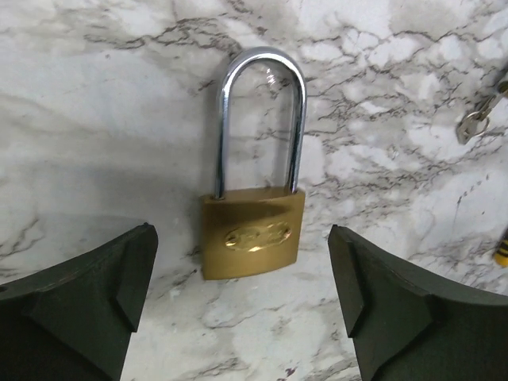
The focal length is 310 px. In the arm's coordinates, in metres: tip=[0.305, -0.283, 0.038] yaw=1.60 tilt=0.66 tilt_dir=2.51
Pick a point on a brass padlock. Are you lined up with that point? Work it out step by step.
Brass padlock: at (252, 242)
Spot straight below the gripper: (236, 227)
Gap right in the image ≈ 0.009 m
Gap up in the image ≈ -0.010 m
Image right, in the arm's axes = (cos(yaw), sin(yaw)) = (cos(1.60), sin(1.60)) = (-0.029, 1.000)
Image up, in the arm's axes = (-sin(yaw), cos(yaw)) = (-1.000, -0.029)
Move = gap right × image right + gap up × image up = 0.009 × (-0.029, 1.000) + (-0.010) × (-1.000, -0.029) = (0.010, 0.009) m
Target = tip + move = (0.305, -0.283) + (0.010, 0.009) = (0.315, -0.274) m
Length of the move = √(0.010² + 0.009²) = 0.013 m
Lined up (within 0.02 m)? 0.013 < 0.02, so yes
